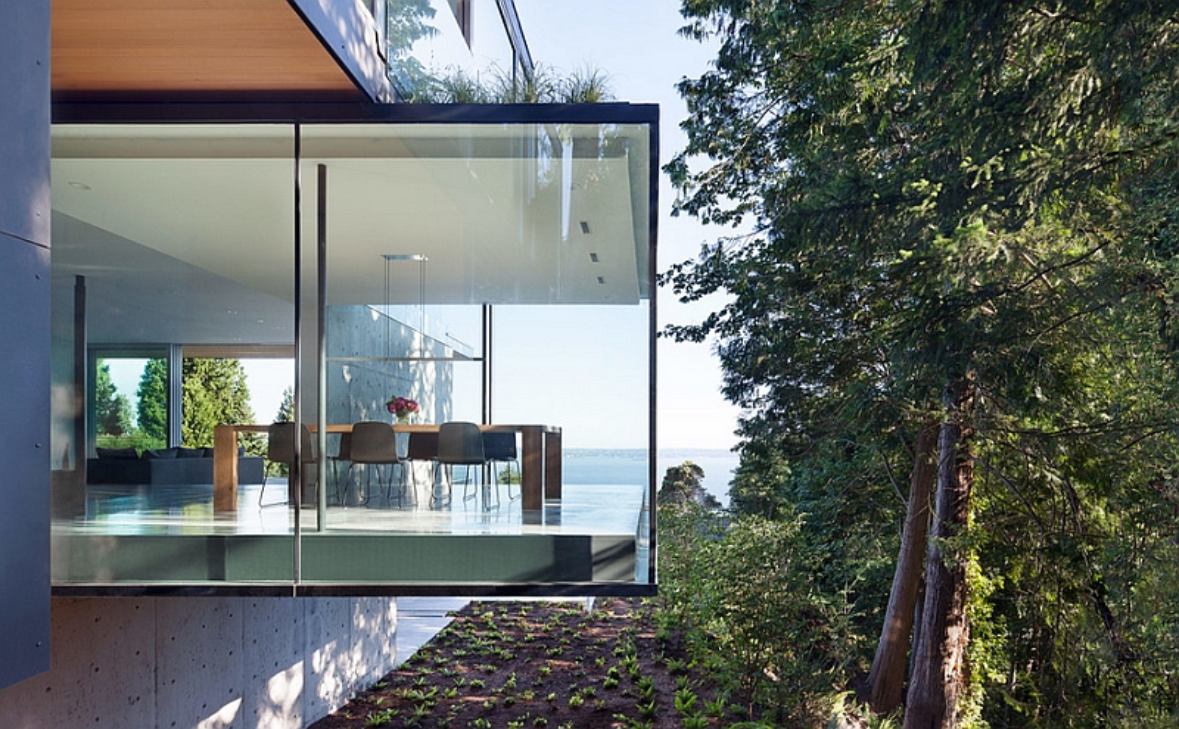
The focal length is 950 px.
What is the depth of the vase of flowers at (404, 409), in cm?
512.9
